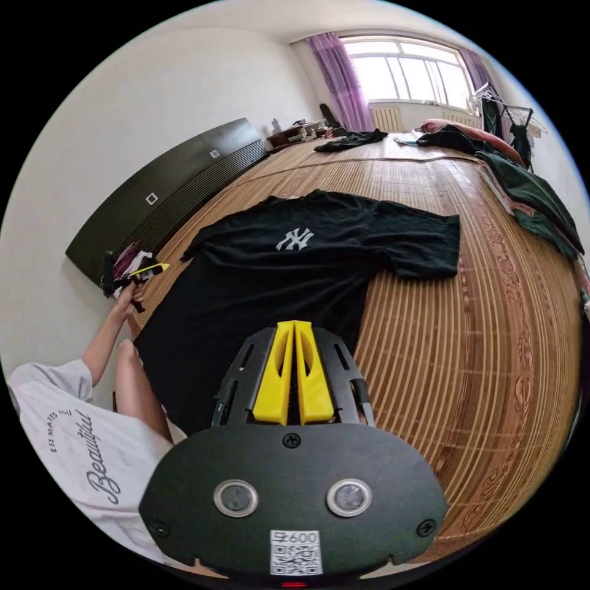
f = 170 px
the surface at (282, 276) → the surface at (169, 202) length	1.519 metres.
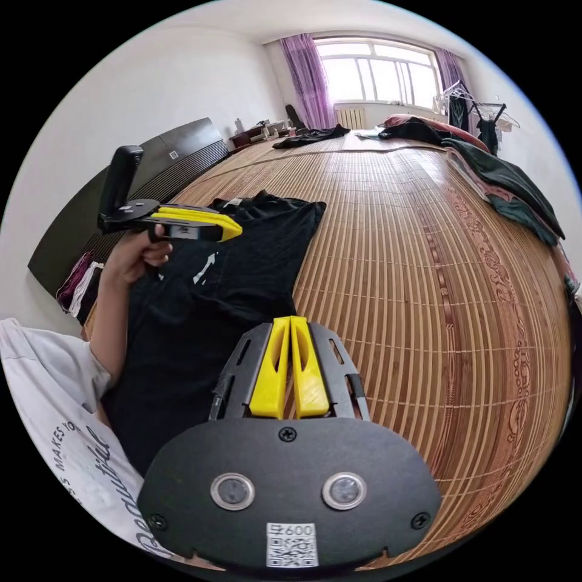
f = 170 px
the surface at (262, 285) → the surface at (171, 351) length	0.199 metres.
